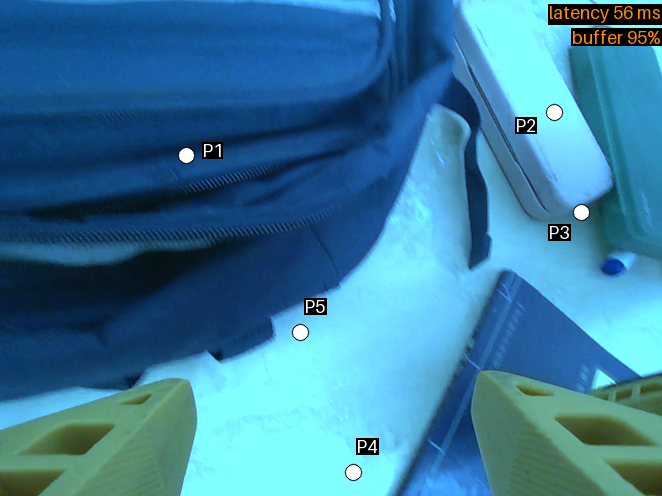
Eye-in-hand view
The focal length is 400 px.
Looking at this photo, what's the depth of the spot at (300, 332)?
205 millimetres
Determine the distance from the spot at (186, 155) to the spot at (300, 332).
104 millimetres
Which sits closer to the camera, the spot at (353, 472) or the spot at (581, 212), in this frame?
the spot at (353, 472)
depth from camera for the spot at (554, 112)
277 millimetres
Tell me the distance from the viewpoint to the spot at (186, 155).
146 millimetres
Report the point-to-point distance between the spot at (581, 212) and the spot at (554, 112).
81 millimetres
